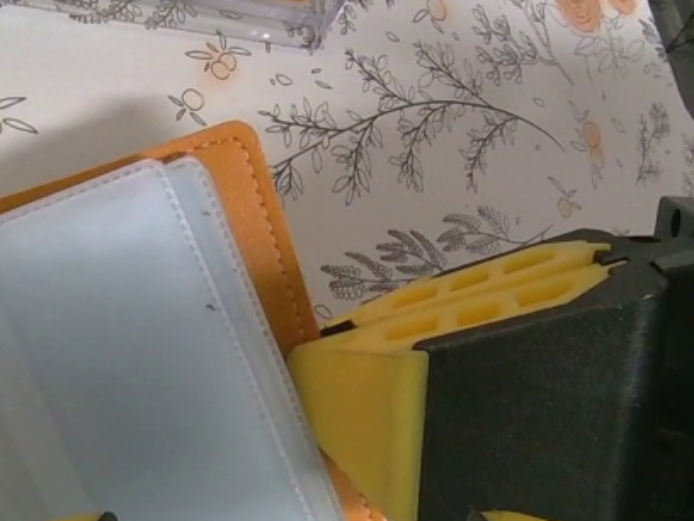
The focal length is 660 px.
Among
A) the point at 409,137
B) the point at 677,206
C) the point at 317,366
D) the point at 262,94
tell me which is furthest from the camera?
the point at 409,137

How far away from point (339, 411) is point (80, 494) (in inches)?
1.91

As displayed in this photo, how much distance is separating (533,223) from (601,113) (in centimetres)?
7.8

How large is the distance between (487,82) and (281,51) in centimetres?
9.1

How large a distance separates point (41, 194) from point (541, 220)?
7.35 inches

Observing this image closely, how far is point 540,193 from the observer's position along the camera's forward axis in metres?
0.256

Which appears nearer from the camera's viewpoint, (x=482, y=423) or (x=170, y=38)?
(x=482, y=423)

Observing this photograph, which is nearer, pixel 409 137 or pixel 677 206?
pixel 677 206

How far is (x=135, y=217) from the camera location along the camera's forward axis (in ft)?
0.383

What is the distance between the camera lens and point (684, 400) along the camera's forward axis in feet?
0.344

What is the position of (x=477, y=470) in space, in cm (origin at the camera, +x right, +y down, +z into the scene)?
(2.1, 3.5, 10.9)

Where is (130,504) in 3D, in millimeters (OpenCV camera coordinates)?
(-39, 43, 112)

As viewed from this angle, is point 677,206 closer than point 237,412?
No

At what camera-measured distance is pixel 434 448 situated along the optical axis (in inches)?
4.33

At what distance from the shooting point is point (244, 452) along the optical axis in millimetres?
124

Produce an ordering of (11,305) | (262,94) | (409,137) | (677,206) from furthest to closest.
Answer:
(409,137), (262,94), (677,206), (11,305)

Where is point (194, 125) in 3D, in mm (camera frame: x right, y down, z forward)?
(-38, -34, 165)

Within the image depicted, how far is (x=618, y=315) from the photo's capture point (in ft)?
0.326

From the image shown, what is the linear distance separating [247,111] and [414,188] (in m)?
0.062

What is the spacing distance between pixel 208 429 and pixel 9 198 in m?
0.056

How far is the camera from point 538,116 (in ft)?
0.870

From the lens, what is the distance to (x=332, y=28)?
20.1cm

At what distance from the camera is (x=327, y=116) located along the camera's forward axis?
0.638ft
